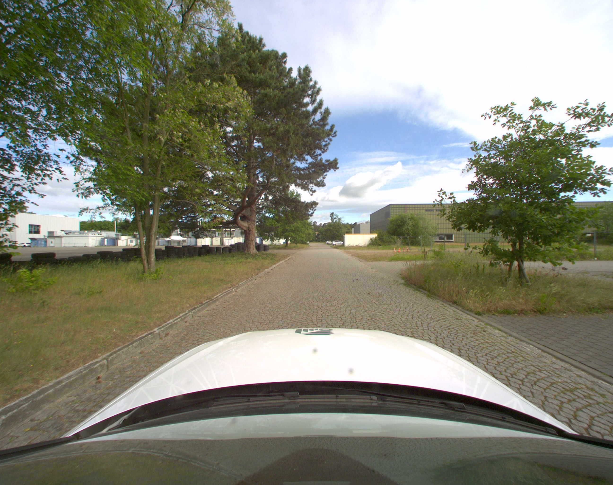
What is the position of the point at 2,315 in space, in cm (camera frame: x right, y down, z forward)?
(-548, 129, 407)

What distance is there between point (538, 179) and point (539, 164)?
110 centimetres

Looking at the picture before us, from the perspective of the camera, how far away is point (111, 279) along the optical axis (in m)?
7.47

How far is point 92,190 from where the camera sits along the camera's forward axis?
7.53 metres

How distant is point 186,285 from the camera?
672cm

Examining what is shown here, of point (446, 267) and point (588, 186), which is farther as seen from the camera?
point (446, 267)

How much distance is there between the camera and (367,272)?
36.5ft

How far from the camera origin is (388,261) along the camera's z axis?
55.0ft

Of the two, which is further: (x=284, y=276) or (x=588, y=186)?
(x=284, y=276)

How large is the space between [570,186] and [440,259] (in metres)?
5.76

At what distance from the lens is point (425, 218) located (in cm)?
4336

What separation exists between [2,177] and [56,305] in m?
3.50

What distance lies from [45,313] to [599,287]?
12.9 metres

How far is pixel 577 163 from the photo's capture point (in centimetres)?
520

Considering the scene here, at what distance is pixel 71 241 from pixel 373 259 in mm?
106310

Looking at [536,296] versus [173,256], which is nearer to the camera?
[536,296]

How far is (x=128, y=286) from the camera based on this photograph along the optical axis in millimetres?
6622

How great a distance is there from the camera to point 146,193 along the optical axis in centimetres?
768

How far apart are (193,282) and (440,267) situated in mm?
9716

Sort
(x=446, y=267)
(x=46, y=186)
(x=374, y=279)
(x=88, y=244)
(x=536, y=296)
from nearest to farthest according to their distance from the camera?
(x=536, y=296)
(x=46, y=186)
(x=374, y=279)
(x=446, y=267)
(x=88, y=244)

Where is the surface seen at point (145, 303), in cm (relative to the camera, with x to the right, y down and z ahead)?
(-356, 133, 494)

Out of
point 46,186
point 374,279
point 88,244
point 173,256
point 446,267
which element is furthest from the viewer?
point 88,244

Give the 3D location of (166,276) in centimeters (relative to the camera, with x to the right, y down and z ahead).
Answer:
(-522, 126, 828)
